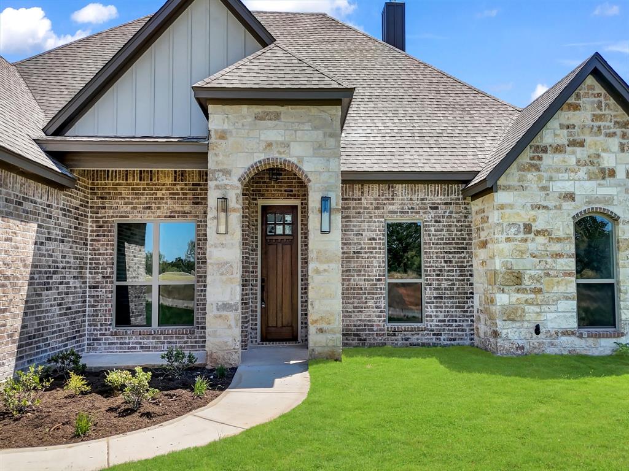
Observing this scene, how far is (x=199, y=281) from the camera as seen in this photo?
8.90 metres

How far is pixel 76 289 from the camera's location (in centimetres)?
841

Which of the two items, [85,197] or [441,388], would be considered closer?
[441,388]

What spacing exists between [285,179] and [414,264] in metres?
3.03

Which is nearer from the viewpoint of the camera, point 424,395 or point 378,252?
point 424,395

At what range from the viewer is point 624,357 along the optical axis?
800cm

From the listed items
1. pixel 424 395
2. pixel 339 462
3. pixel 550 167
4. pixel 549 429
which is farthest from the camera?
pixel 550 167

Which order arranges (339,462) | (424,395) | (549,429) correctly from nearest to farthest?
(339,462) → (549,429) → (424,395)

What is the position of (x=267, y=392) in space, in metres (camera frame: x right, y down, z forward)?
(-0.59, 1.99, 6.09)

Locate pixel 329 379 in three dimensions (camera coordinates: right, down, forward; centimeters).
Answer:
(20, 194, 651)

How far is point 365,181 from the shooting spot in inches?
357

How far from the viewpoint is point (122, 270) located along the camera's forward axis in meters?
8.91

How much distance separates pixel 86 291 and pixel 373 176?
562cm

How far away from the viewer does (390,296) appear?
929 cm

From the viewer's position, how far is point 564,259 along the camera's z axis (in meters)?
8.30

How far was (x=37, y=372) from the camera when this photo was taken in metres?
6.50

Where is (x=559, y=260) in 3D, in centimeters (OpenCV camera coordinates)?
(421, 44, 830)

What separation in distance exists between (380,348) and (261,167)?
396cm

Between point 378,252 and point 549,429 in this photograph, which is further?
point 378,252

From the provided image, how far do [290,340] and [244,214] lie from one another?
2.68 meters

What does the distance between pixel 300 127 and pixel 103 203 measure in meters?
4.06

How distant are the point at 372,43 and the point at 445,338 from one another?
800 cm

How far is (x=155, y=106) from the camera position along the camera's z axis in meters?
8.80
